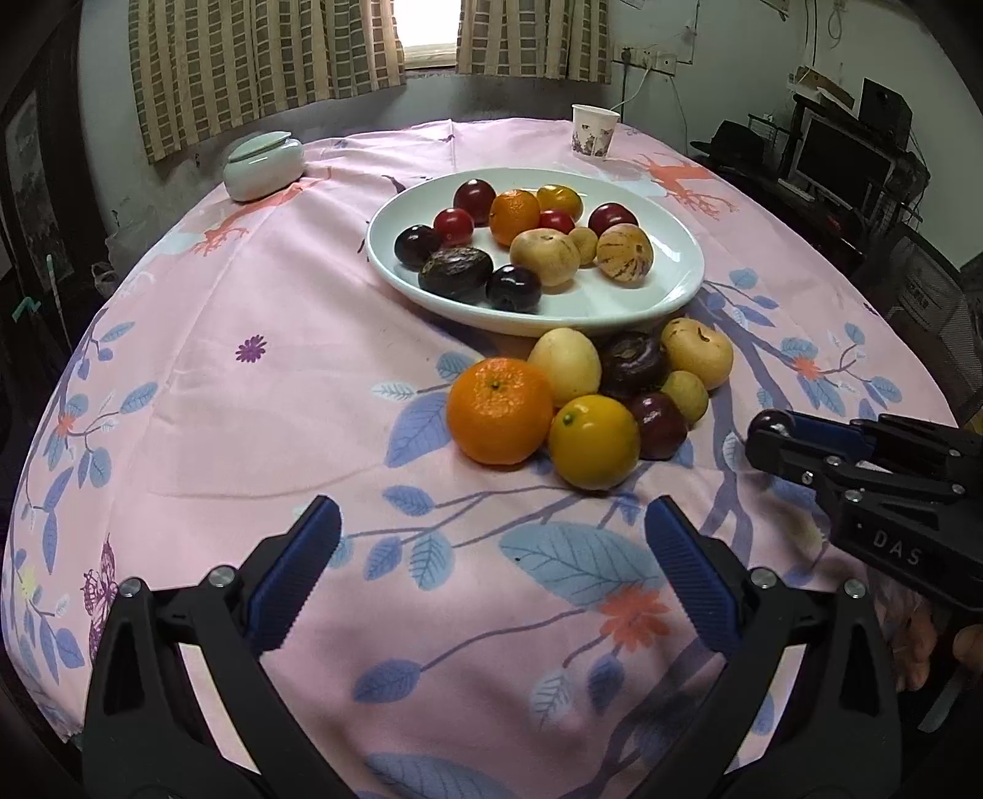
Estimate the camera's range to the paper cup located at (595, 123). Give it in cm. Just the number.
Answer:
42.7
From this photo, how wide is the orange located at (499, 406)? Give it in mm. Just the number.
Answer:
44
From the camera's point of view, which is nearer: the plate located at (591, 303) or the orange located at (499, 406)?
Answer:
orange
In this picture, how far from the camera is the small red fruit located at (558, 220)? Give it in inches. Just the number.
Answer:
10.5
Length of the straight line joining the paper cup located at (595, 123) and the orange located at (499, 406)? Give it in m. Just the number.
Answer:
0.501
